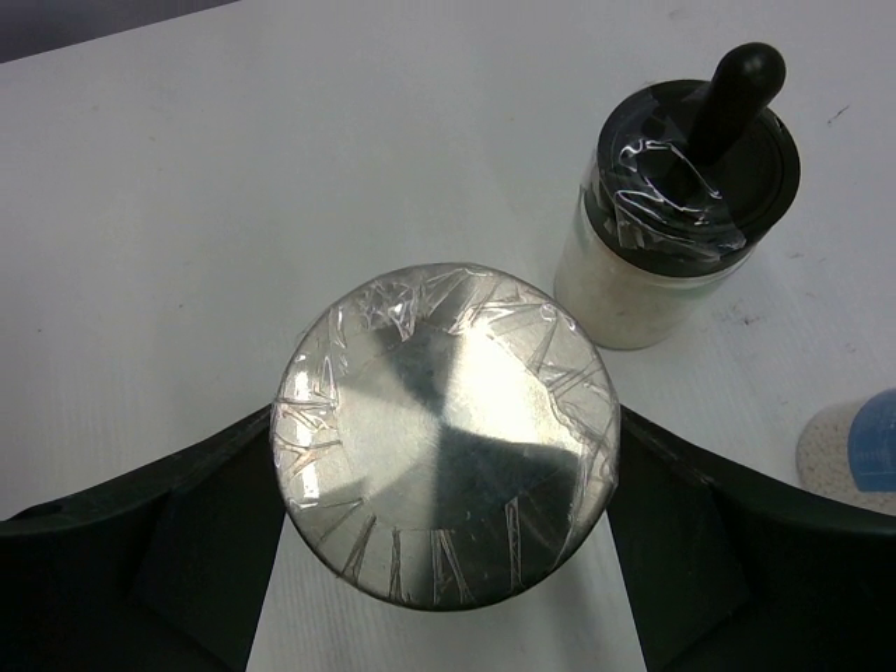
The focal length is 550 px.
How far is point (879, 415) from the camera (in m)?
0.19
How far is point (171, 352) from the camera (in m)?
0.28
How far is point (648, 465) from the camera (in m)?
0.11
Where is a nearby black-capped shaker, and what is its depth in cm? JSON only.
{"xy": [683, 209], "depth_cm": 16.0}
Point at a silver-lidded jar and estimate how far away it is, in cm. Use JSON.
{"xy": [445, 434], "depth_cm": 10.4}
